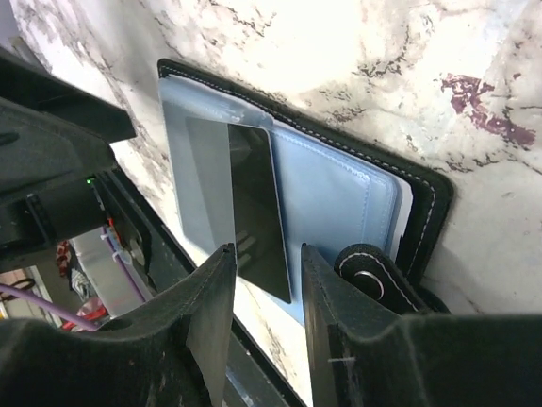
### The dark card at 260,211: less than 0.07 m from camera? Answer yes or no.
No

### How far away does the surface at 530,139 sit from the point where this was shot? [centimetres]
8.2 cm

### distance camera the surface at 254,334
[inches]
9.8 in

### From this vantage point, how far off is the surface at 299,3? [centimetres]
11.8 cm

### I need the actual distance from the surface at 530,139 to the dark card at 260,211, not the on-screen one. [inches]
3.9 in

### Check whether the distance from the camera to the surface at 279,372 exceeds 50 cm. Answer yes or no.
No

